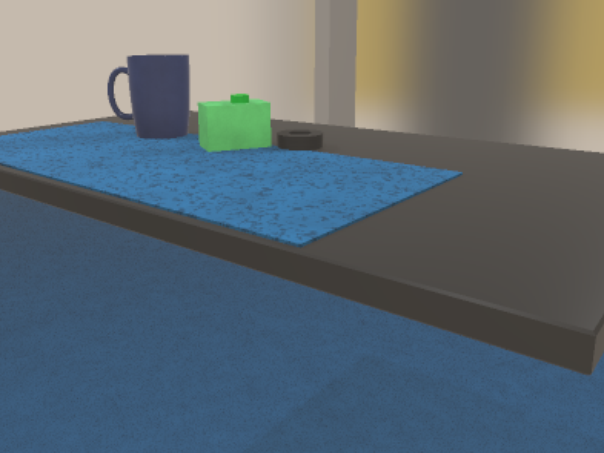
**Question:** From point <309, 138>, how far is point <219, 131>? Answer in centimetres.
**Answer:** approx. 12.3 centimeters

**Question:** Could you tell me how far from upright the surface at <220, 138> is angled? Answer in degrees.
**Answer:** approx. 0°

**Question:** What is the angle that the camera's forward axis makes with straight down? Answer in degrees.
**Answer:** approx. 72°

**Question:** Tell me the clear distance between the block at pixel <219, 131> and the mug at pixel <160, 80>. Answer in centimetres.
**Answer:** approx. 7.4 centimeters

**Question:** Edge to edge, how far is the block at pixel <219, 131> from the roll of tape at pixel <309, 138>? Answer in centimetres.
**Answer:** approx. 0.8 centimeters

